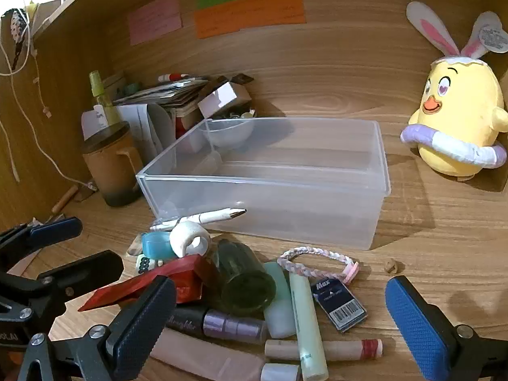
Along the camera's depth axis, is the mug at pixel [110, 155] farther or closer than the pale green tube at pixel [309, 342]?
farther
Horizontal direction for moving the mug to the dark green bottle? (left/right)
right
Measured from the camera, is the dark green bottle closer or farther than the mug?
closer
